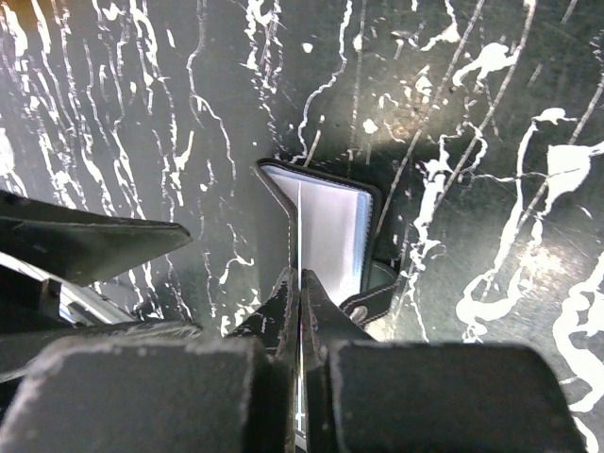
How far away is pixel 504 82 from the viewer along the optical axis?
135 mm

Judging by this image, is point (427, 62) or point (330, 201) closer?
point (427, 62)

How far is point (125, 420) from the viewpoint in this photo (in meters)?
0.03

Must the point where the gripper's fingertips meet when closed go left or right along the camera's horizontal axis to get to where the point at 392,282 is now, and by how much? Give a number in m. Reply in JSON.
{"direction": "right", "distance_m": 0.046}

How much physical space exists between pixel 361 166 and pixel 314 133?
0.03 metres

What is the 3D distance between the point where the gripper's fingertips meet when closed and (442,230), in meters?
0.07

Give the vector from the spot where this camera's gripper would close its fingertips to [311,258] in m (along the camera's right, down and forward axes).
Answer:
(0.005, -0.004, 0.062)

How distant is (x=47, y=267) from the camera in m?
0.19

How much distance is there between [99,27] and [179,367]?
309mm

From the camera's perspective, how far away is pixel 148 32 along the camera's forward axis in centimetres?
23.4

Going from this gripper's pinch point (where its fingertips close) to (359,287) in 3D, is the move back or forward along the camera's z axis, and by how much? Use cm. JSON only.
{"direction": "forward", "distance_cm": 5.7}

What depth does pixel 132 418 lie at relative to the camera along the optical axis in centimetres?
3.0

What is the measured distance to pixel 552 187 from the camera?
0.14 meters

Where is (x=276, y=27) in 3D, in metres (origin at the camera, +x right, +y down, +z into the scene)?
(-0.015, -0.100, 0.181)

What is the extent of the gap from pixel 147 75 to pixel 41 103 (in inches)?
7.32

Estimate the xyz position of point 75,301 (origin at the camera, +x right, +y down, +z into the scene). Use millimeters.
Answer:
(-315, 97, 502)

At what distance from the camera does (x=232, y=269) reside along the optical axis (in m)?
0.28

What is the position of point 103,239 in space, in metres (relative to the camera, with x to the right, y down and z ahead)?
(-0.104, 0.004, 0.188)

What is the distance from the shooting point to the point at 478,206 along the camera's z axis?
0.16 meters

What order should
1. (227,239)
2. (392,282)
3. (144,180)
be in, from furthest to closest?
(144,180)
(227,239)
(392,282)

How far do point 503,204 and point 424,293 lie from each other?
2.40 inches

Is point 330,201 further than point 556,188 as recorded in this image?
Yes

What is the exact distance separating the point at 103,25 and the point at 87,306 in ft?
1.20

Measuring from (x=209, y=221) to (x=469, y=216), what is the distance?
0.18 m

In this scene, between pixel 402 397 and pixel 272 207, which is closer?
pixel 402 397

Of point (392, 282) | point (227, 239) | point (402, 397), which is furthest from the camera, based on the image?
point (227, 239)

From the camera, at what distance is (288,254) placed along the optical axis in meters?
0.23
